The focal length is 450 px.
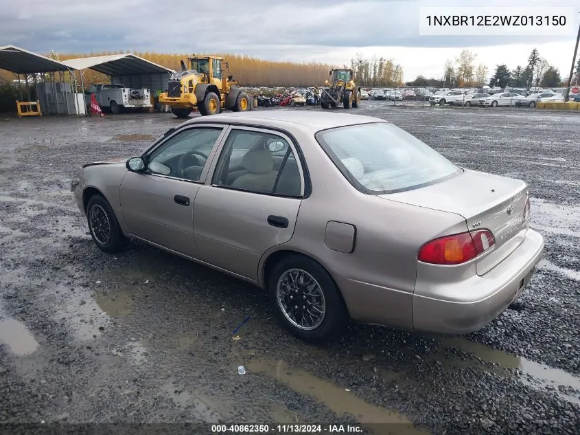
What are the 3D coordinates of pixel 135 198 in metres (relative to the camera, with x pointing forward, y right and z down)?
(4.36, -1.48, -0.18)

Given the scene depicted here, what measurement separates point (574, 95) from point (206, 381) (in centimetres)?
5173

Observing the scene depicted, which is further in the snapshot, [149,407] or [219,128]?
[219,128]

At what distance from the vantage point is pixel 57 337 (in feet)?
11.2

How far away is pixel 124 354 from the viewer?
3.20m

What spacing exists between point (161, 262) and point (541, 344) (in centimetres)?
353

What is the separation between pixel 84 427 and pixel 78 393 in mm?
317

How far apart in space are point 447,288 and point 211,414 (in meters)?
1.55

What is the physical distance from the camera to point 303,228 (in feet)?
10.0

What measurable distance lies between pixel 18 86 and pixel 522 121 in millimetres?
31488

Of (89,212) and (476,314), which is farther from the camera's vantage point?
(89,212)

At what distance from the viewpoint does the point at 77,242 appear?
539cm

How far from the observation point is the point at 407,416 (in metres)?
2.60

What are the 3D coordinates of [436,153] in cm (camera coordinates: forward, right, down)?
(398, 129, -56)

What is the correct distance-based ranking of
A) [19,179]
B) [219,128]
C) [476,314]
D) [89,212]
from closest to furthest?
1. [476,314]
2. [219,128]
3. [89,212]
4. [19,179]

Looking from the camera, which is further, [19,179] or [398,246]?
[19,179]

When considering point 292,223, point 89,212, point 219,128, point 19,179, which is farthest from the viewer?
point 19,179

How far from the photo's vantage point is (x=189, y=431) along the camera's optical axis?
8.20 feet

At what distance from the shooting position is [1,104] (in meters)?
30.2

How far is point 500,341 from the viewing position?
3.32 m

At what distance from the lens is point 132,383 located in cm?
290

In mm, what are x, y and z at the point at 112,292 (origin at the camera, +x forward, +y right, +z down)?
(4141, -1617, 683)

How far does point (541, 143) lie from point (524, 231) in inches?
492
